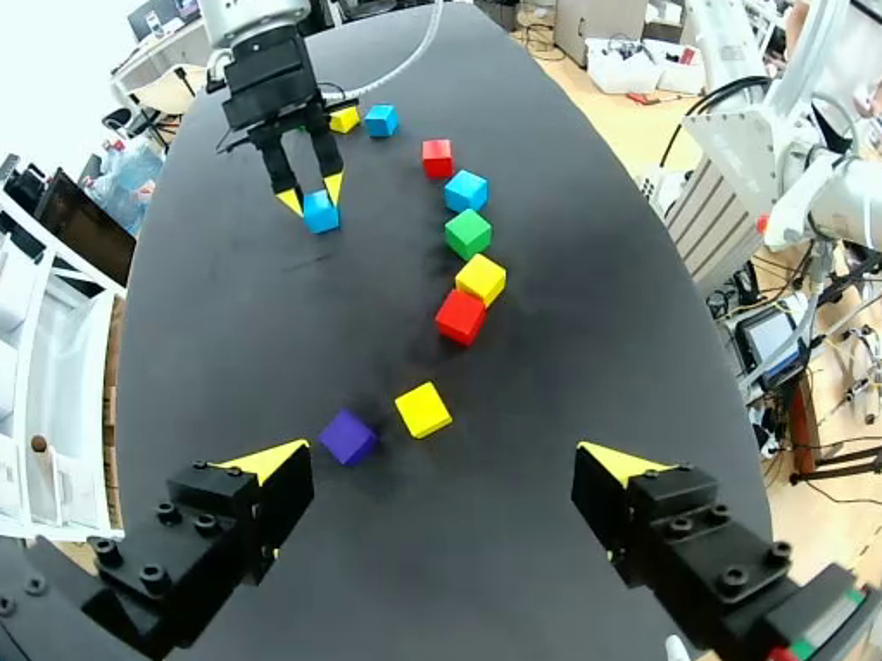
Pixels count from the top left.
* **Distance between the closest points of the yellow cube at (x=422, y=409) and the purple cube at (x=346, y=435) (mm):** 24
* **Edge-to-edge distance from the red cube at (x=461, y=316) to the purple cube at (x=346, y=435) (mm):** 93
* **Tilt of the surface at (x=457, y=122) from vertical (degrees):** 90
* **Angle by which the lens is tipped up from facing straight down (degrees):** 21
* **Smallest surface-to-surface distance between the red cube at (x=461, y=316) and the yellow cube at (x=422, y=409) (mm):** 41
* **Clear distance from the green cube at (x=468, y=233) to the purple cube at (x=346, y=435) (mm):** 163
